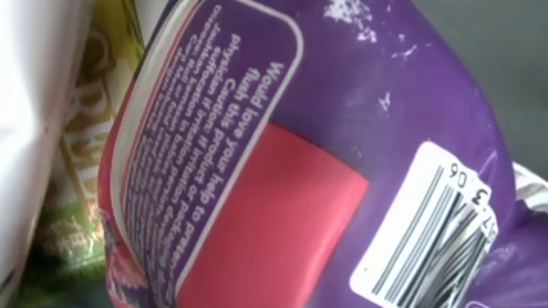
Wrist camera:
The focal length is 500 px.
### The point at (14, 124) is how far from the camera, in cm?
It's roughly 8.1 centimeters from the lens.

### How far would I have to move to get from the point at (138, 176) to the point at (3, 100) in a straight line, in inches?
I'd say 1.0 inches.

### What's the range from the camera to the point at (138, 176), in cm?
I'd estimate 7.6 centimeters.

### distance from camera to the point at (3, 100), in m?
0.081 meters, roughly.

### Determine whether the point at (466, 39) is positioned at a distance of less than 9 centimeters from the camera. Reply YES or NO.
NO

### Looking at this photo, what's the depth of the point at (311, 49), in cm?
The camera is 6.3 centimeters from the point at (311, 49).

